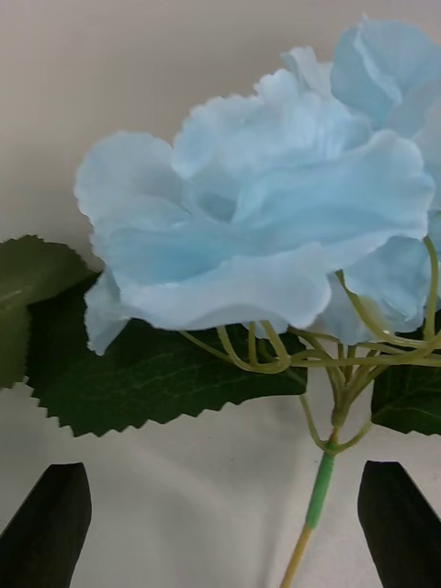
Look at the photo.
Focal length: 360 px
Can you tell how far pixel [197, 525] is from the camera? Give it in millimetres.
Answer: 145 mm.
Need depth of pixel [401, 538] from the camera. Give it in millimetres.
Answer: 80 mm.
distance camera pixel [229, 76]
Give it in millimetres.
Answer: 157 mm.
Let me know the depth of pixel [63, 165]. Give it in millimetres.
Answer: 169 mm.
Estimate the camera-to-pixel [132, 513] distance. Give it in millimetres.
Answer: 151 mm.
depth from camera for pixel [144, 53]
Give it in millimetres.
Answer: 166 mm.
